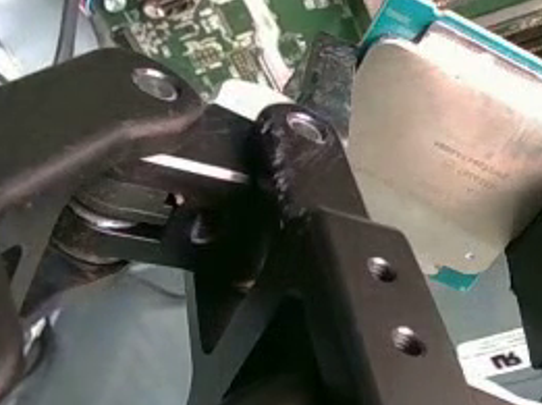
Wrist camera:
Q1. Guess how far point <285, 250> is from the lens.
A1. Approximately 95 millimeters.

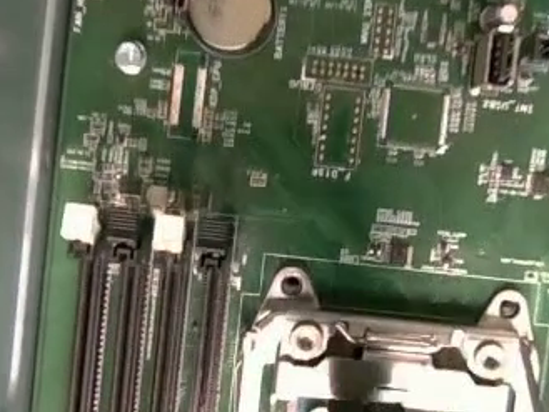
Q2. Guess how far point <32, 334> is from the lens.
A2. Approximately 172 millimeters.

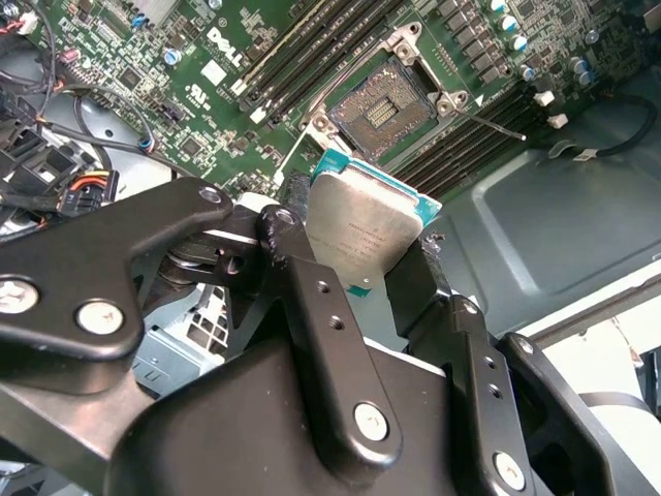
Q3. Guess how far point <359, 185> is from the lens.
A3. Approximately 135 millimeters.

